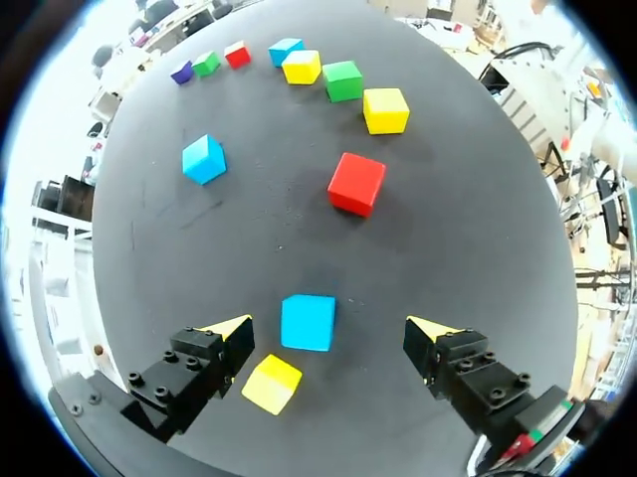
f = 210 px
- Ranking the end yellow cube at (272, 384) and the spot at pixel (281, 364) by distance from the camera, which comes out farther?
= spot at pixel (281, 364)
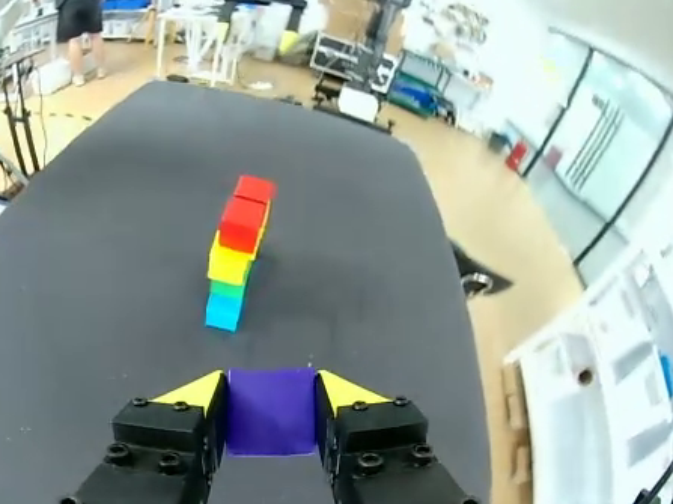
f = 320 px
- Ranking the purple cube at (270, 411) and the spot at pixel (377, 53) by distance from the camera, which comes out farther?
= spot at pixel (377, 53)
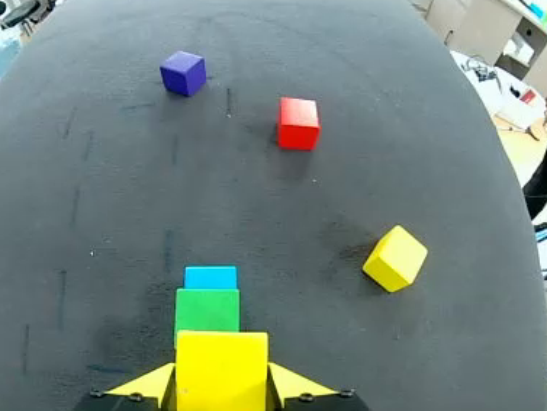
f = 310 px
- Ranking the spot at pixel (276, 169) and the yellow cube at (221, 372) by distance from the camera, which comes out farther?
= spot at pixel (276, 169)
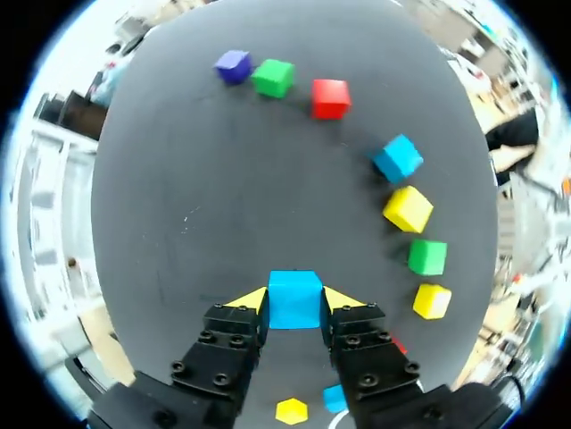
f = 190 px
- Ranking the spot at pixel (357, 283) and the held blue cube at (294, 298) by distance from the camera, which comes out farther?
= spot at pixel (357, 283)
